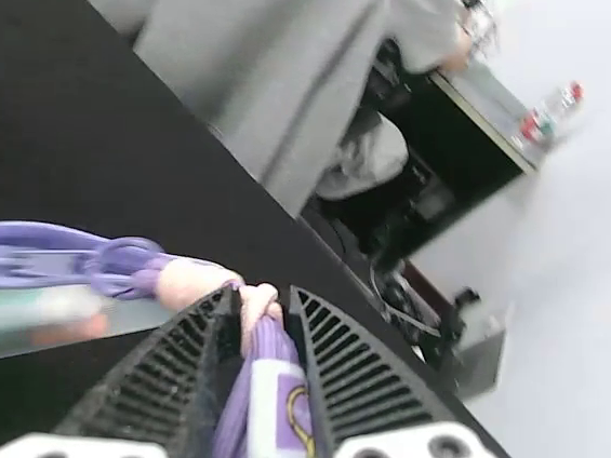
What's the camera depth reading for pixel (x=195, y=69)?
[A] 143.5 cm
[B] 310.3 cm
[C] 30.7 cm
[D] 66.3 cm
[D] 66.3 cm
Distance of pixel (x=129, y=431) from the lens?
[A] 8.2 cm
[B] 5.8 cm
[A] 8.2 cm
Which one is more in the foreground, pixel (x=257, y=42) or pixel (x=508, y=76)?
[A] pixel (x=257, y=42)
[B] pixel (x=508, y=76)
[A] pixel (x=257, y=42)
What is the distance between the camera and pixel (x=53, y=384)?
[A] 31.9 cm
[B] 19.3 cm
[A] 31.9 cm
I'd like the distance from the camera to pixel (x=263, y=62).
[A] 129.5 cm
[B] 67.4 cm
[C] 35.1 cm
[B] 67.4 cm
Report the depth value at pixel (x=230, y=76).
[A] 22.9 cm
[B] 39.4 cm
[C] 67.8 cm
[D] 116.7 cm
[C] 67.8 cm
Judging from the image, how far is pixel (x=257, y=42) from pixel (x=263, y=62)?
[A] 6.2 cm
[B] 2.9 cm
[B] 2.9 cm
